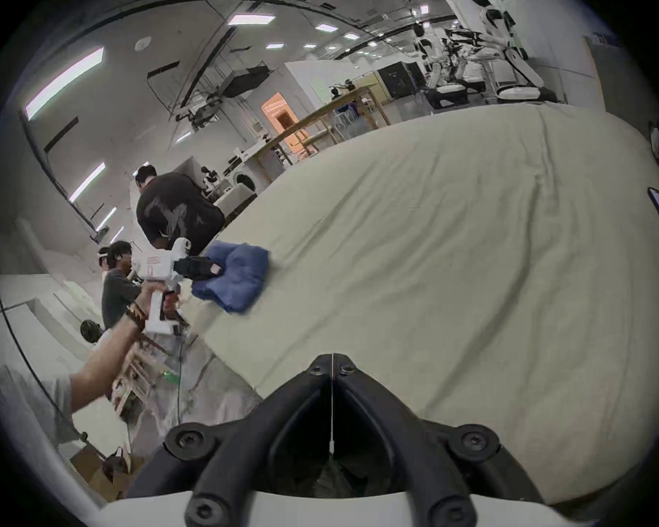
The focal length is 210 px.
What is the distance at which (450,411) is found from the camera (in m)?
0.112

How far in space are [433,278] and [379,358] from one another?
0.333ft

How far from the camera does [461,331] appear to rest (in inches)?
5.92

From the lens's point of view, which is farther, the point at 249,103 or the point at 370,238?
the point at 249,103

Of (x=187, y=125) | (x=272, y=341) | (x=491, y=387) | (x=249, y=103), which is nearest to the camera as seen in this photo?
(x=491, y=387)

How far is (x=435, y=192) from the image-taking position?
11.80 inches

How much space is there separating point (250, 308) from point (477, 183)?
1.461 ft

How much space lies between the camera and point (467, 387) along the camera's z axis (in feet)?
0.385

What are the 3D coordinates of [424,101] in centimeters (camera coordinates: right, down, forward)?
(166.1, -291.2, 266.5)

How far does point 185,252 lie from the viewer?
418mm

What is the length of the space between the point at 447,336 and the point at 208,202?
153.7cm

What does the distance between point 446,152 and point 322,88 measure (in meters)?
7.767

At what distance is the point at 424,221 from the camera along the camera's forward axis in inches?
10.61

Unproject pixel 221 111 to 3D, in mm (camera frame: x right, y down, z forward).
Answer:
(-4082, -5787, 5731)

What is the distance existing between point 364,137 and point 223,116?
812.0 cm

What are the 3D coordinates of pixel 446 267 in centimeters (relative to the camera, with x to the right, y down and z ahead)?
(12.8, 0.4, 20.2)

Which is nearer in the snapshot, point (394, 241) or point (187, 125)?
point (394, 241)

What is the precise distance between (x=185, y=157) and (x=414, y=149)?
7.824 m

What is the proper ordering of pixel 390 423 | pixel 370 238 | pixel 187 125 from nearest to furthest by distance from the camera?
pixel 390 423 → pixel 370 238 → pixel 187 125

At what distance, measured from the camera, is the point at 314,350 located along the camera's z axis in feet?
0.727

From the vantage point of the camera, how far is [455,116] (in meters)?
0.554

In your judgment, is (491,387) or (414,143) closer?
(491,387)

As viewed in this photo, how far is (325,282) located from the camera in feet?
0.954
